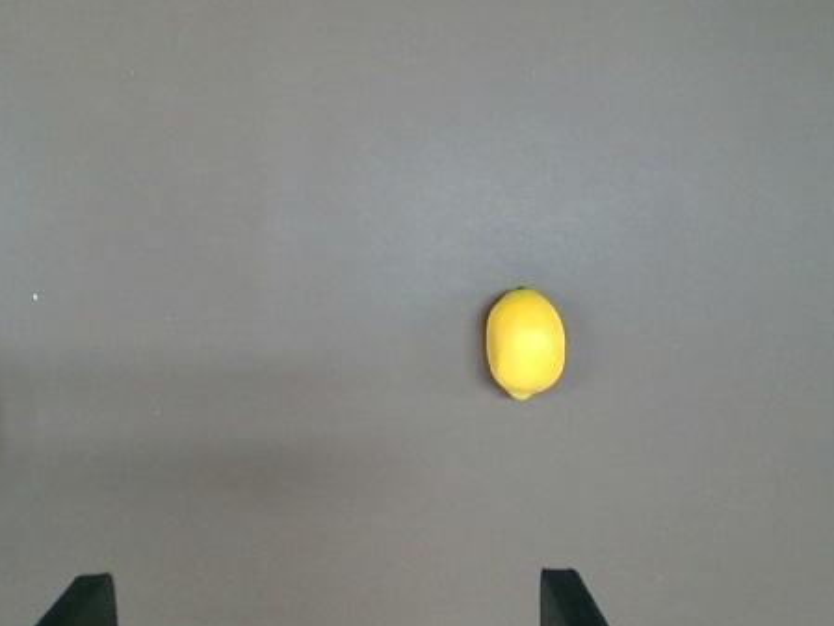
State the up/down offset of the lemon at (526, 333) from the gripper's pointing line in the gripper's frame.
Up by 0.5 cm.
What is the projected distance from the fingertips to the lemon at (526, 333) along the approach direction?
(a) 28.3 cm (b) 40.1 cm (c) 80.4 cm (d) 56.7 cm
b
Relative to my gripper, is the lemon at (526, 333) on the left or the right?
(a) left (b) right
b
